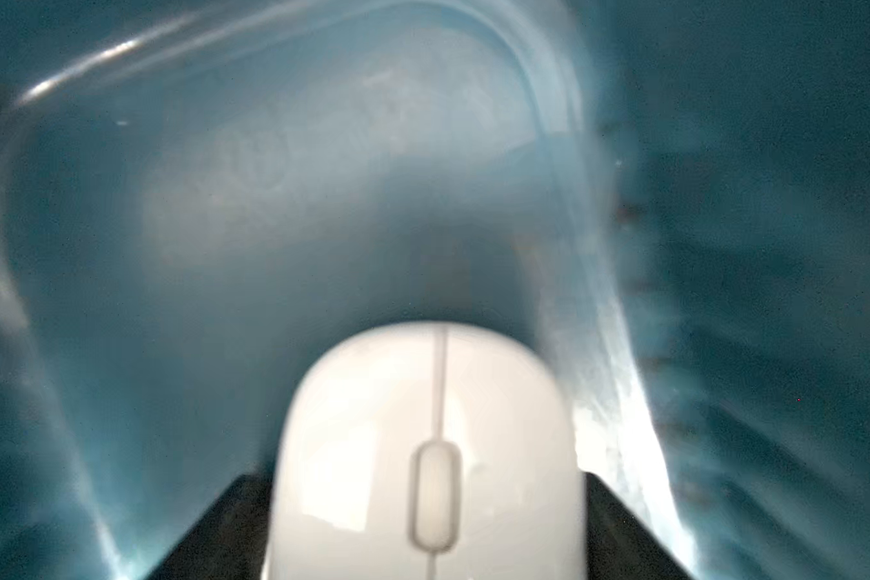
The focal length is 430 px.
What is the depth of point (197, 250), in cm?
8.9
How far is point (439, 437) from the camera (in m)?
0.070
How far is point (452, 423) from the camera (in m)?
0.071
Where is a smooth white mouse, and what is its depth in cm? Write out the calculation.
Pixel: (425, 530)
Edges: (275, 480), (582, 480)
Apparent size = 582 - 275 = 307 px
Actual size ~ 5.2 cm
Distance = focal length * actual size / apparent size = 430 * 5.2 / 307 = 7.3 cm
